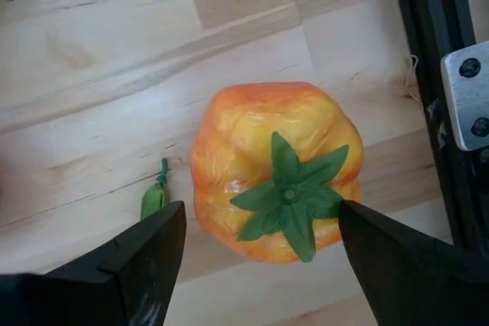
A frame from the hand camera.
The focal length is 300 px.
If a pointer landed on the small green scrap at column 152, row 198 when it was meant for the orange pepper at column 279, row 170, which direction would correct it, right or left?
(1) left
(2) right
2
From the camera's view, is it untrue that the orange pepper at column 279, row 170 is not to the right of the small green scrap at column 152, row 198?
(1) no
(2) yes
2
If a grayscale depth render shows close things white and distant things black, which would be whiter, the small green scrap at column 152, row 198 or the orange pepper at column 279, row 170?
(1) the small green scrap
(2) the orange pepper
2
Consider two claims. First: the orange pepper at column 279, row 170 is farther from the lens than the small green scrap at column 152, row 198. Second: the small green scrap at column 152, row 198 is farther from the lens than the orange pepper at column 279, row 170. Which one is wrong, the second claim or the first claim?
(1) the first claim
(2) the second claim
1
